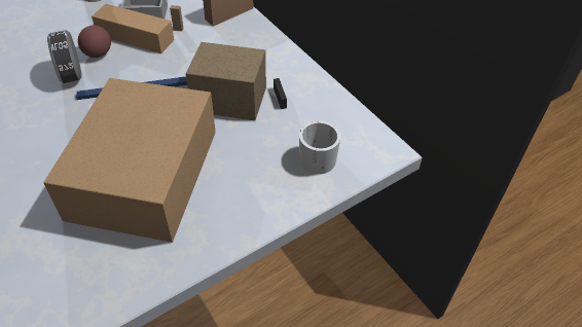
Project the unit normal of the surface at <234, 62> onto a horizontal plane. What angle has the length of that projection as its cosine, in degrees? 90
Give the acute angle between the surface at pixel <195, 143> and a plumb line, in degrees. 0
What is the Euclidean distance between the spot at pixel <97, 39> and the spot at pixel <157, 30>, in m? 0.10
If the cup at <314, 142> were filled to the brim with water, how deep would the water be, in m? 0.05
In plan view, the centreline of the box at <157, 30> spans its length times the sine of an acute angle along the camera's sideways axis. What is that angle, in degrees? 69
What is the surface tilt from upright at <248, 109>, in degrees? 0
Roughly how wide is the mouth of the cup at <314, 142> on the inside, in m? 0.05
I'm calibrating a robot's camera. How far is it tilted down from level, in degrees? 50
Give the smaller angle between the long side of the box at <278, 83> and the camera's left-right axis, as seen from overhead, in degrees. 76
